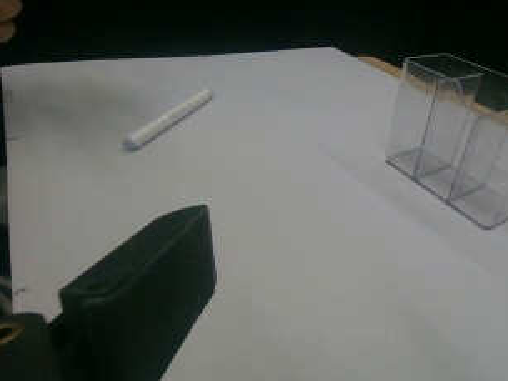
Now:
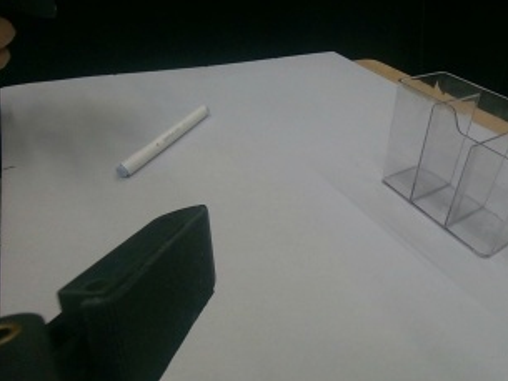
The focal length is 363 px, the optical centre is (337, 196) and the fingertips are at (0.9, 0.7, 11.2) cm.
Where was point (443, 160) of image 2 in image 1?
[445, 144]
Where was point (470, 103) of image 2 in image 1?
[474, 82]
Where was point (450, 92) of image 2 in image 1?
[453, 74]
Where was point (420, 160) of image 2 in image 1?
[423, 143]
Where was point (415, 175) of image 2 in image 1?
[418, 156]
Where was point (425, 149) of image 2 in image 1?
[427, 132]
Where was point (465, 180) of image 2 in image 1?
[466, 162]
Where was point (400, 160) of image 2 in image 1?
[403, 142]
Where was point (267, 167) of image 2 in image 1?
[272, 147]
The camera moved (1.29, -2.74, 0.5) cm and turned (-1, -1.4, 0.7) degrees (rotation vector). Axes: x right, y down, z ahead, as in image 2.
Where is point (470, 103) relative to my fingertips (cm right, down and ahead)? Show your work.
In image 1: (474, 82)
Lens distortion: small
With the camera's turn undone = (474, 82) rotated by (1, 1.4, -0.7) degrees = (484, 72)
Shift in y = 72 − 103 = -31 px
Pixels from centre = 72 − 196 = -124 px
Depth = (focal length × move down − pixels from centre × move ahead) / shift = (363 × (-2.74) − (-124) × 0.5) / (-31) = (-994.62 − (-62)) / (-31) = -932.62 / (-31) = 30.1 cm
Right of the camera = (x − centre x) × depth / focal length = (470 − 337) × 30.1 / 363 = 11.0 cm
Down from the camera = (y − centre y) × depth / focal length = (103 − 196) × 30.1 / 363 = -7.7 cm
From the fingertips = (right, down, depth) − fingertips = (11.0, -7.7, 30.1) − (0.9, 0.7, 11.2) = (10.1, -8.4, 18.9) cm
Between the fingers? no
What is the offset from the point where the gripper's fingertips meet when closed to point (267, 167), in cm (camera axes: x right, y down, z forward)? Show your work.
In image 1: (272, 147)
Lens distortion: small
With the camera's turn undone = (272, 147) rotated by (1, 1.4, -0.7) degrees = (280, 141)
Shift in y = 141 − 167 = -26 px
Pixels from centre = 141 − 196 = -55 px
Depth = (focal length × move down − pixels from centre × move ahead) / shift = (363 × (-2.74) − (-55) × 0.5) / (-26) = (-994.62 − (-27.5)) / (-26) = -967.12 / (-26) = 37.2 cm
Right of the camera = (x − centre x) × depth / focal length = (267 − 337) × 37.2 / 363 = -7.2 cm
Down from the camera = (y − centre y) × depth / focal length = (167 − 196) × 37.2 / 363 = -3.0 cm
From the fingertips = (right, down, depth) − fingertips = (-7.2, -3.0, 37.2) − (0.9, 0.7, 11.2) = (-8.1, -3.7, 26.0) cm
Between the fingers? no
